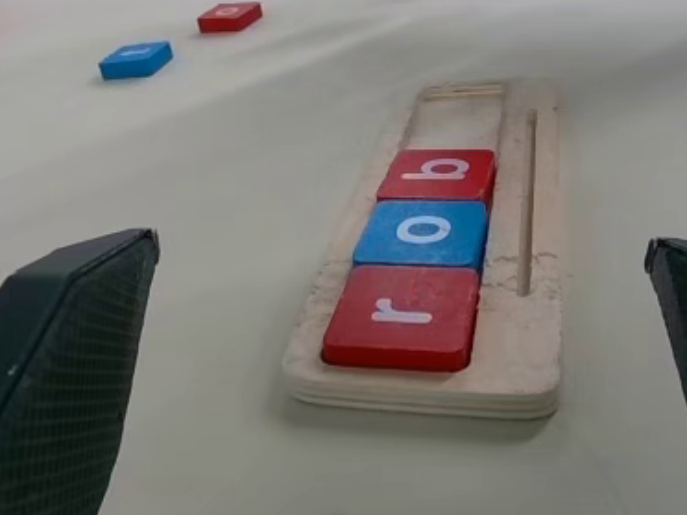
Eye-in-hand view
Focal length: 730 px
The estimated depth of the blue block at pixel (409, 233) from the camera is 0.177 meters.
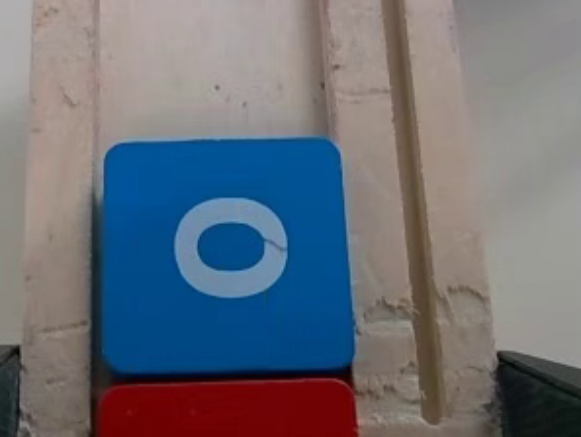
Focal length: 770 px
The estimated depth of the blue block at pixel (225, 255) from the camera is 0.098 meters.
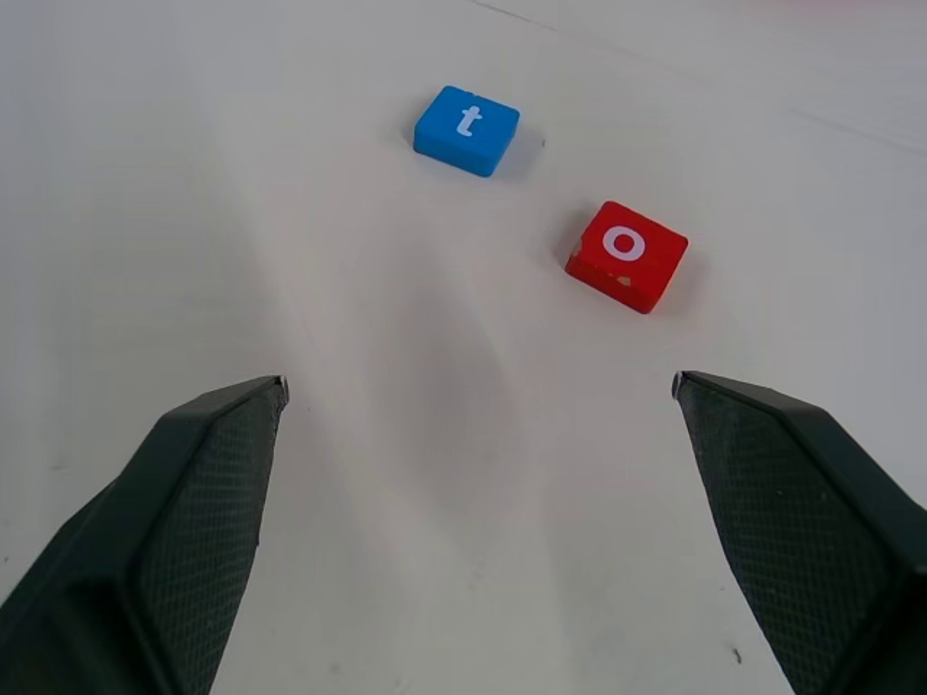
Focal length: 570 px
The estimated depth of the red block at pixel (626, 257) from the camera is 0.182 meters.
